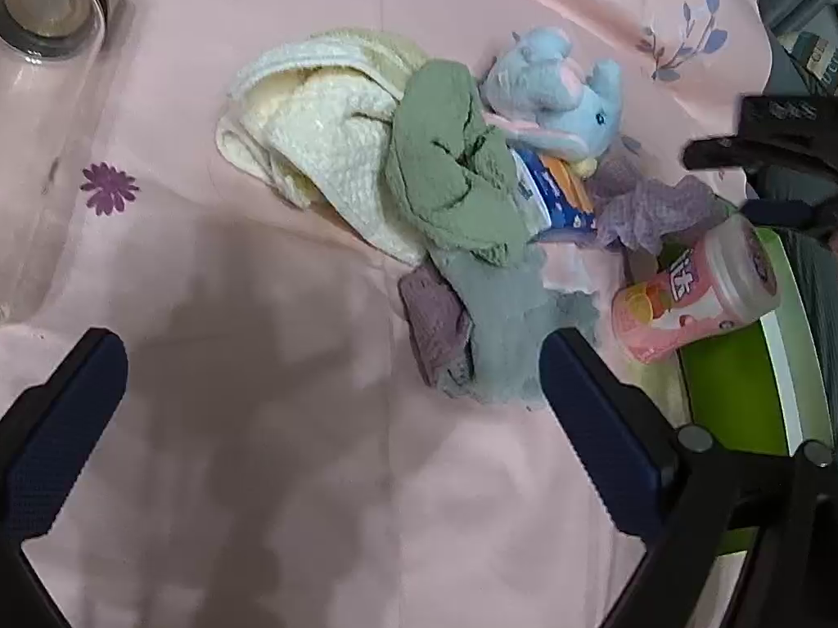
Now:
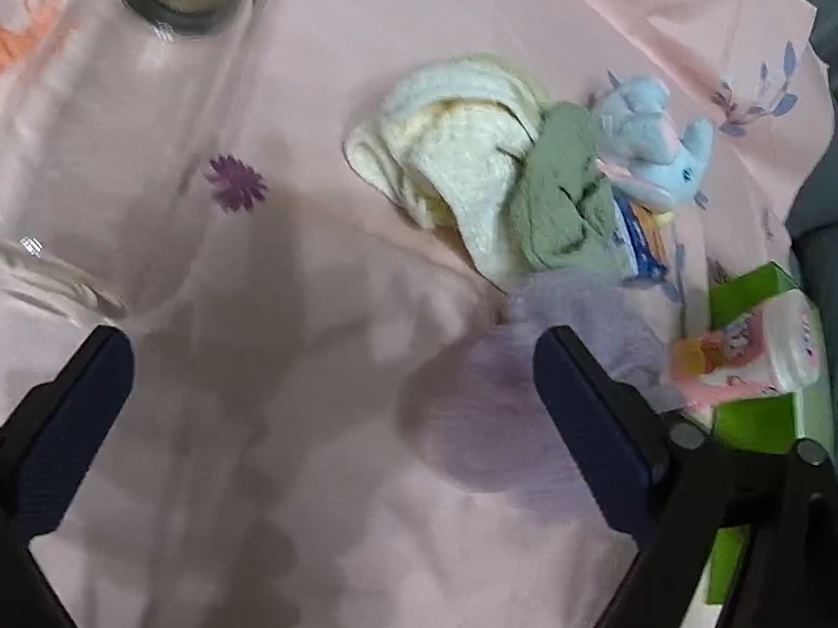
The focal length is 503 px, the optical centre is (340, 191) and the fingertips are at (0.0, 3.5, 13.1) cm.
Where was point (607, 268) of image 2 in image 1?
[511, 221]
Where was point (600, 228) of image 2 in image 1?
[497, 181]
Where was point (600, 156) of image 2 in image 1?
[499, 112]
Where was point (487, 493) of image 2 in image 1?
[428, 470]
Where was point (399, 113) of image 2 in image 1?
[238, 92]
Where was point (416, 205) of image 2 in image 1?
[284, 184]
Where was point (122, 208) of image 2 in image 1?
[1, 224]
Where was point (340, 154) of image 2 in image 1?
[213, 147]
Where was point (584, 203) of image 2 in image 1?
[473, 157]
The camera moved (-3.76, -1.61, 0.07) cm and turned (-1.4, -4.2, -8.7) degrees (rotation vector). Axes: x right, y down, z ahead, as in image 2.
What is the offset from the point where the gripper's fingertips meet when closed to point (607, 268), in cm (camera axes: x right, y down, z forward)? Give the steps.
Match in image 1: (511, 221)
Lens distortion: too large to triangulate
Depth ≈ 20.5 cm
Right of the camera ≈ 12.2 cm
Down from the camera ≈ 3.5 cm
Offset = (right, down, depth) − fingertips = (12.2, 3.5, 20.5) − (0.0, 3.5, 13.1) = (12.2, 0.0, 7.4) cm
Between the fingers? no
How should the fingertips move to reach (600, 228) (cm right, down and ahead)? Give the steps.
Match in image 1: (497, 181)
Lens distortion: too large to triangulate
Depth ≈ 23.1 cm
Right of the camera ≈ 13.2 cm
Down from the camera ≈ 1.9 cm
Offset = (right, down, depth) − fingertips = (13.2, 1.9, 23.1) − (0.0, 3.5, 13.1) = (13.2, -1.6, 10.0) cm
Between the fingers? no
